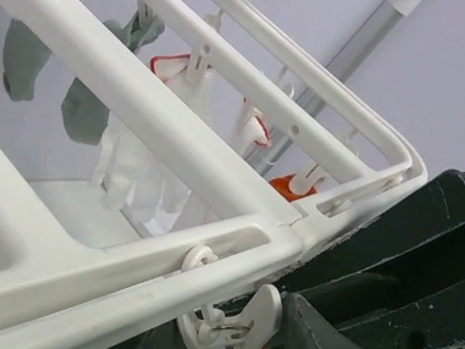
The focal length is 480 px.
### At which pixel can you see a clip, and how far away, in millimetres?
(261, 315), 151 millimeters

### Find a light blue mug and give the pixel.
Not in the image.

